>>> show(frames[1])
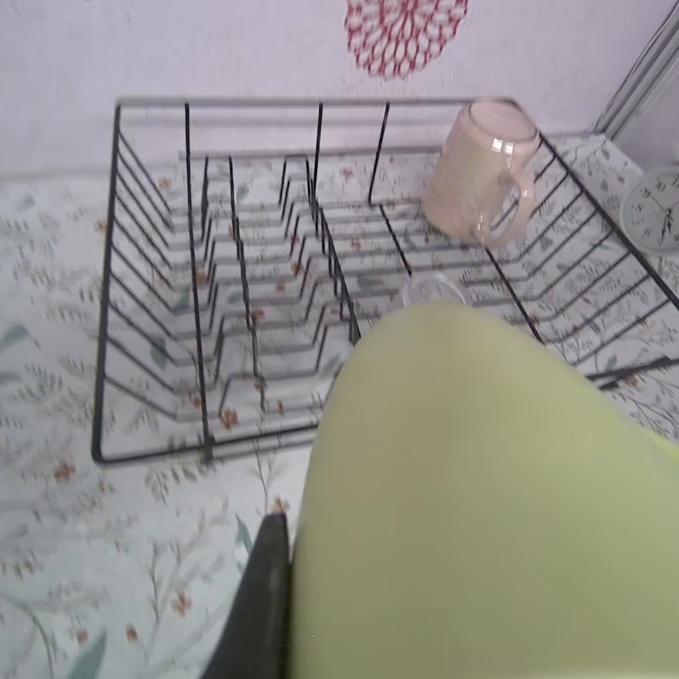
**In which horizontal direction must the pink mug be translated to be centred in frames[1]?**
left

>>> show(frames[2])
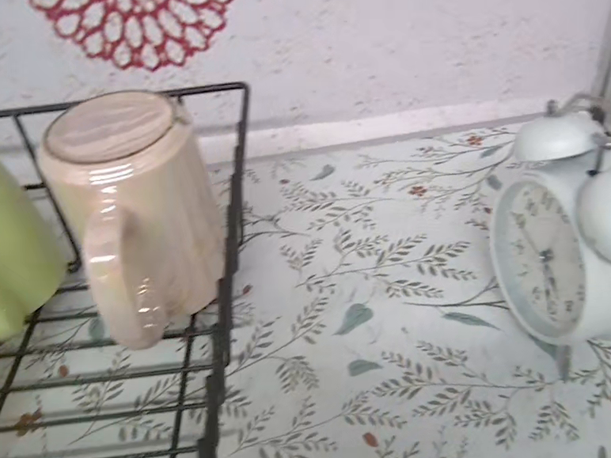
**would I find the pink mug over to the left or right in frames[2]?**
left

